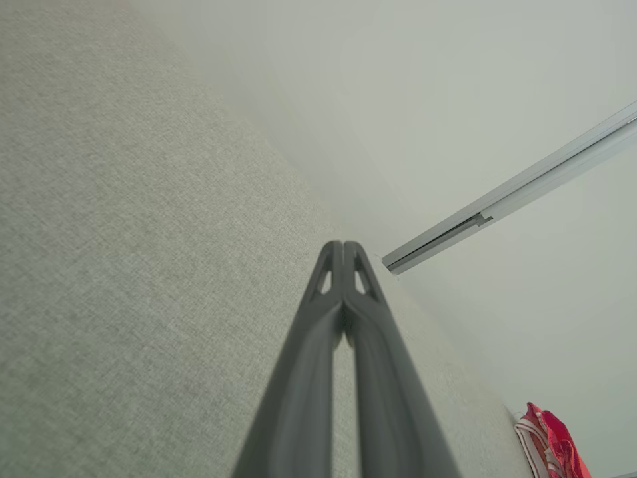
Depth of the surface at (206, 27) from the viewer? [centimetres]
66.7
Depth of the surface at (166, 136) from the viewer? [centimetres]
28.3
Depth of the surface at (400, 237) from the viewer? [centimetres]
77.7
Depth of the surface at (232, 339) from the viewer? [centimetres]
21.7
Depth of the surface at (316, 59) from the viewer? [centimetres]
64.1
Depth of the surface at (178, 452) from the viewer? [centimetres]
16.6
